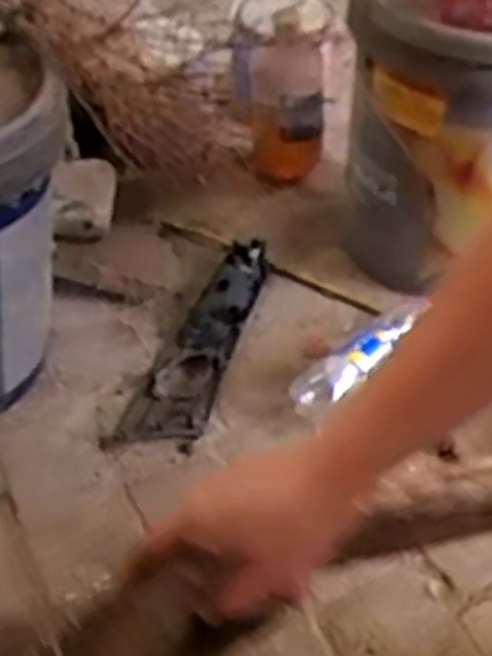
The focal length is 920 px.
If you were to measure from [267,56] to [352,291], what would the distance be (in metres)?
0.342

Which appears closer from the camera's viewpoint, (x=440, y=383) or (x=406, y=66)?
(x=440, y=383)

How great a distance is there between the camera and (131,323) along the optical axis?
1.121m

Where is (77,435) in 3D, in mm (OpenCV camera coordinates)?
(-184, 118, 989)

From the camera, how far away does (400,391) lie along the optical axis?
0.444 meters

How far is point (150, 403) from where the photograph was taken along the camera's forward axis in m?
1.037

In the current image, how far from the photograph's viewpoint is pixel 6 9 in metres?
0.838

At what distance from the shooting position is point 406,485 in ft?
1.757

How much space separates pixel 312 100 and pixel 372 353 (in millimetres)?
451

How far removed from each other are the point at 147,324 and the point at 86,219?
0.494 feet

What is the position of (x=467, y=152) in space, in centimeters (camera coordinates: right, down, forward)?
(24.5, -19.5, 105.5)

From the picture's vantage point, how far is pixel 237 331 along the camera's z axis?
111.9 centimetres

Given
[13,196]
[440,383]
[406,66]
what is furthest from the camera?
[406,66]

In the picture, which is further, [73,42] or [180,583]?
[73,42]

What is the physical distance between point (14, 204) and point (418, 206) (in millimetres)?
518

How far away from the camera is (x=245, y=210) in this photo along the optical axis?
1.274 meters

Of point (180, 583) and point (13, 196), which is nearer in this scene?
point (180, 583)

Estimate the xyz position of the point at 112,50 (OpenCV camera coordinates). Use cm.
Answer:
(-12.2, -25.2, 83.6)

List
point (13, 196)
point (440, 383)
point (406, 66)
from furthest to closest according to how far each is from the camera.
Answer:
point (406, 66)
point (13, 196)
point (440, 383)

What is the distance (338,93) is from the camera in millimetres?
1372

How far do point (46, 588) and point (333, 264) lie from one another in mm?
575

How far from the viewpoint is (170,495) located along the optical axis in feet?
3.199

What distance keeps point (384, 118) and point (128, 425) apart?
455mm
